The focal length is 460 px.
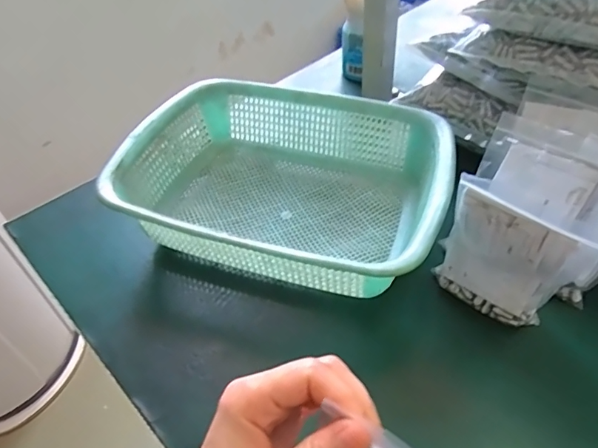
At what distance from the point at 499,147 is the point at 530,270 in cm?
13.5

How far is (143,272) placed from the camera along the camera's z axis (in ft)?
1.439

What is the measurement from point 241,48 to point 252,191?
4.693ft

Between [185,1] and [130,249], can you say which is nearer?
[130,249]

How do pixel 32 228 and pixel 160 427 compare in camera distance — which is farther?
pixel 32 228

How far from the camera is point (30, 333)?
1.399 meters

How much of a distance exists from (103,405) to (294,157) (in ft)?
3.158

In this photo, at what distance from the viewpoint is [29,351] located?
4.749 feet

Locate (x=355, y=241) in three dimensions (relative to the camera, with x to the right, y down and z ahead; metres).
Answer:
(0.056, 0.017, 0.451)

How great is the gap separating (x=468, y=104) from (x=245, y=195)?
0.851 feet

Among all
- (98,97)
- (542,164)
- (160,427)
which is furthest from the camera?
(98,97)

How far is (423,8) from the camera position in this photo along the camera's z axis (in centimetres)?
81.7

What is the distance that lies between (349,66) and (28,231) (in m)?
0.464

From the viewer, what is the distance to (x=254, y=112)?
0.537 m

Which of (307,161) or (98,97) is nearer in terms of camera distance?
(307,161)

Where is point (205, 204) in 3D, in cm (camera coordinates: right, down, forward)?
(-10.0, -2.1, 49.0)

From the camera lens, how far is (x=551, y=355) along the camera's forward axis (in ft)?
1.315

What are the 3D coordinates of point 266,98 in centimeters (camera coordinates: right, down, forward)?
(-3.7, -14.4, 52.4)

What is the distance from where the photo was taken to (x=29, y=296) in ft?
4.327

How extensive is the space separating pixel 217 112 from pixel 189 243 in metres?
0.192

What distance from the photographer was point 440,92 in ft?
1.692

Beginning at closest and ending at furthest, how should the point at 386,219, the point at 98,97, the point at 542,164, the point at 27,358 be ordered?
the point at 542,164, the point at 386,219, the point at 98,97, the point at 27,358

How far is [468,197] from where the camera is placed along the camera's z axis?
32.8cm
